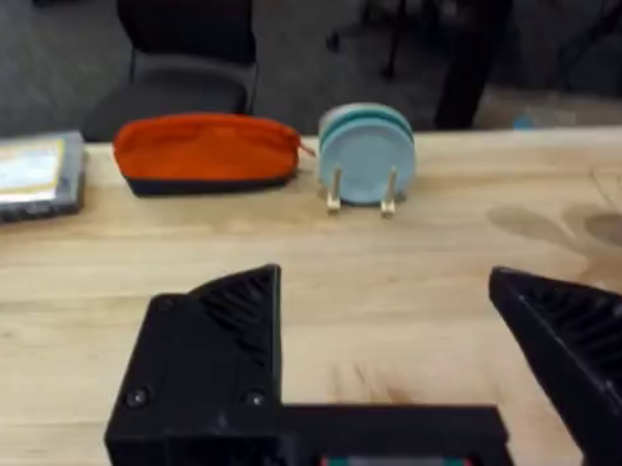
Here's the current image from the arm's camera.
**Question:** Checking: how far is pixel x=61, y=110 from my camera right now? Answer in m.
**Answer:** 2.22 m.

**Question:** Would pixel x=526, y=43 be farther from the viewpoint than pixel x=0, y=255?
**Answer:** Yes.

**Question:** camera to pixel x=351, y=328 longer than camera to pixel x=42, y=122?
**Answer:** No.

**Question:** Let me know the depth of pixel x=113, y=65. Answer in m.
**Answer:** 2.48 m.

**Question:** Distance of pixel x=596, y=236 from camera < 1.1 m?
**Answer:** Yes.

